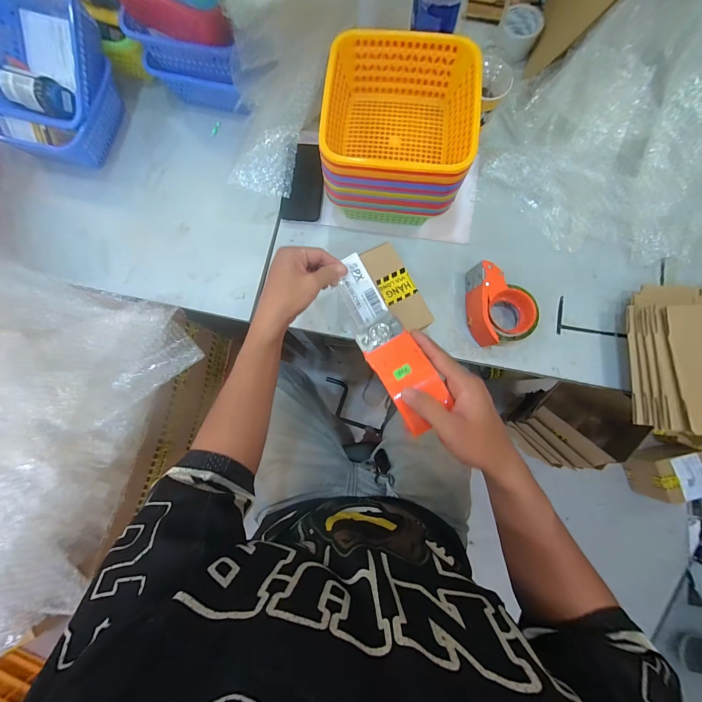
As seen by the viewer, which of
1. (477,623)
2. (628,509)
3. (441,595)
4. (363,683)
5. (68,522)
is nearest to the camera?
(363,683)

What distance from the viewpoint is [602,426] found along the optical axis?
0.866m

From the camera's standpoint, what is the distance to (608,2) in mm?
478

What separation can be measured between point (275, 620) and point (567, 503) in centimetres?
169.6

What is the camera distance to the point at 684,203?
1.674 ft

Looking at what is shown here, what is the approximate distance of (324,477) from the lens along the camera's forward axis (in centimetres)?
51.8

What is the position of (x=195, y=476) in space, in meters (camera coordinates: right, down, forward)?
(-0.177, 0.143, 0.337)

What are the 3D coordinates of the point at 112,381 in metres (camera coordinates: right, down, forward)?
(-0.405, 0.051, 0.502)

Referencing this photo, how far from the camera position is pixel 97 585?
23.4cm

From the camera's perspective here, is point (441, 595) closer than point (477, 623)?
No

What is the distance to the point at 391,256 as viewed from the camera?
485 mm

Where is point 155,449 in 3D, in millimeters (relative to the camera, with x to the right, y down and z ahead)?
(-383, 194, 580)

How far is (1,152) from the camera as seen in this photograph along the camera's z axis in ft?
2.086

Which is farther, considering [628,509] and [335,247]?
[628,509]

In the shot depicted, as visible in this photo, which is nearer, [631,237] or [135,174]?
[631,237]

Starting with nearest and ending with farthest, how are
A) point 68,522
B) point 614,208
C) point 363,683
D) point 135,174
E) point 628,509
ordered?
point 363,683 → point 68,522 → point 614,208 → point 135,174 → point 628,509

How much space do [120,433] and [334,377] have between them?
826 mm

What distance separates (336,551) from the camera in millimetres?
341

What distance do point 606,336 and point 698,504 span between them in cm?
135.0

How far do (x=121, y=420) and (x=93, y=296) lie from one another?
249 mm

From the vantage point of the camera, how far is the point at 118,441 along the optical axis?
51.0 cm

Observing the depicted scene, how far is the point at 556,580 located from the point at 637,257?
1.947 feet

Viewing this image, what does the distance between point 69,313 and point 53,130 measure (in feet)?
1.200
